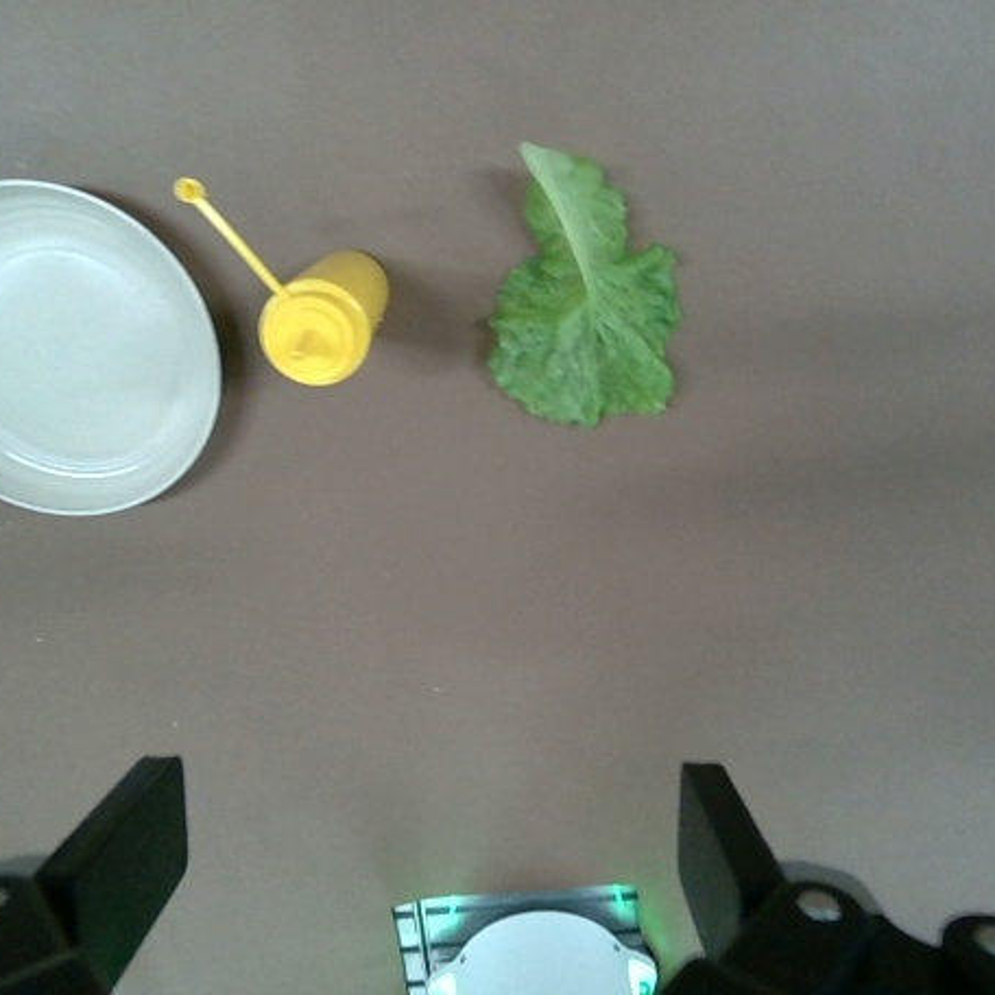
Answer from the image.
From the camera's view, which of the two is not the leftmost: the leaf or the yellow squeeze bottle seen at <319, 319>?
the leaf
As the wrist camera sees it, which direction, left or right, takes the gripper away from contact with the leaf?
left
